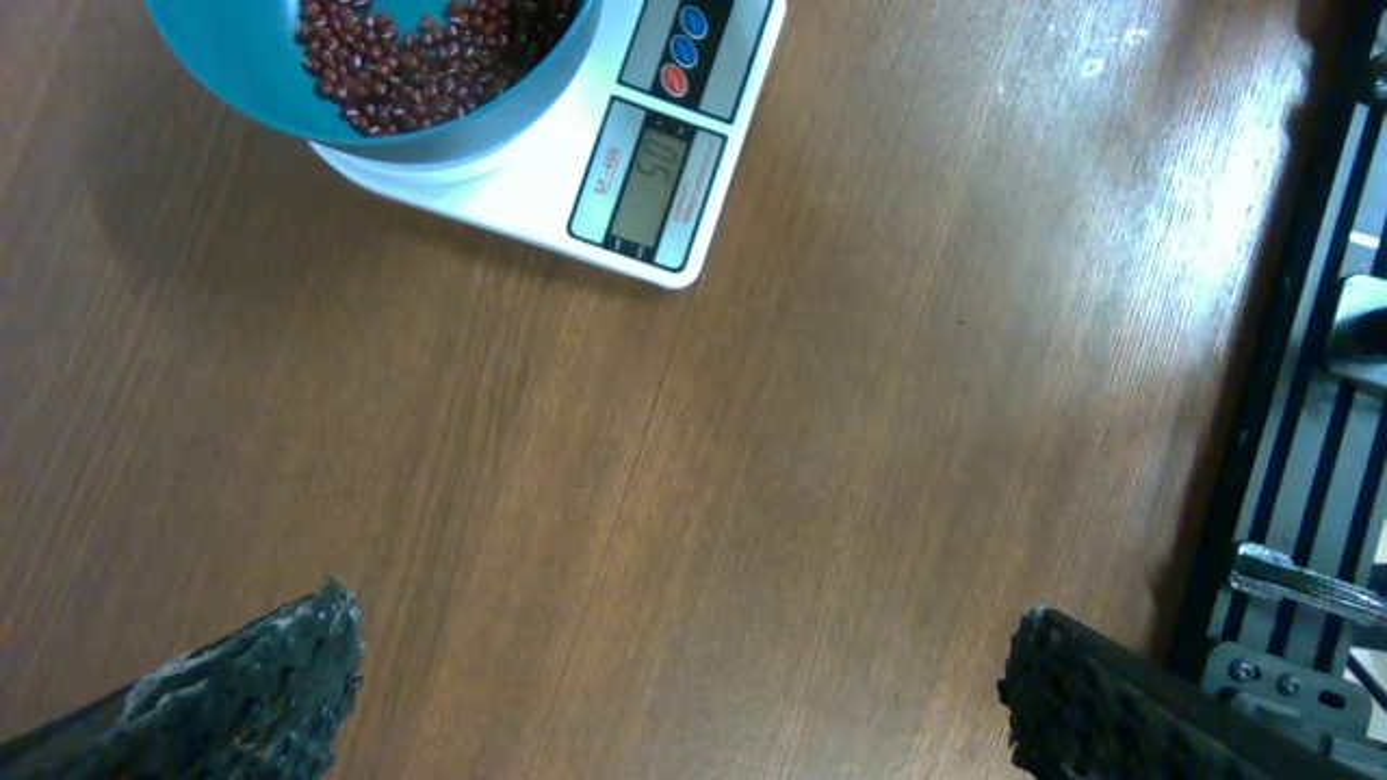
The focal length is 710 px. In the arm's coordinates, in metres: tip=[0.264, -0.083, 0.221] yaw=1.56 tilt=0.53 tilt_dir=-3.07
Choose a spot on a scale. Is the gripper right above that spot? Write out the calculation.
Scale: pixel (603, 185)
Going straight down, the gripper lands at: (716, 501)
Error right in the image ~ -0.052 m
Error up in the image ~ 0.142 m
Image right, in the arm's axes = (cos(yaw), sin(yaw)) = (cos(1.56), sin(1.56)) = (0.011, 1.000)
Image up, in the arm's axes = (-sin(yaw), cos(yaw)) = (-1.000, 0.011)
Move = error right * image right + error up * image up = -0.052 * (0.011, 1.000) + 0.142 * (-1.000, 0.011) = (-0.143, -0.050) m
New position = tip + move = (0.264, -0.083) + (-0.143, -0.050) = (0.121, -0.133) m
Length of the move = sqrt((-0.143)**2 + (-0.050)**2) = 0.151 m
Lined up (within 0.02 m)? 0.151 >= 0.02, so no
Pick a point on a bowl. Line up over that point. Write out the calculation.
Bowl: pixel (232, 44)
Going straight down, the gripper lands at: (716, 501)
Error right in the image ~ -0.186 m
Error up in the image ~ 0.177 m
Image right, in the arm's axes = (cos(yaw), sin(yaw)) = (cos(1.56), sin(1.56)) = (0.011, 1.000)
Image up, in the arm's axes = (-sin(yaw), cos(yaw)) = (-1.000, 0.011)
Move = error right * image right + error up * image up = -0.186 * (0.011, 1.000) + 0.177 * (-1.000, 0.011) = (-0.179, -0.184) m
New position = tip + move = (0.264, -0.083) + (-0.179, -0.184) = (0.085, -0.267) m
Length of the move = sqrt((-0.179)**2 + (-0.184)**2) = 0.257 m
Lined up to begin with (within 0.02 m)? 0.257 >= 0.02, so no
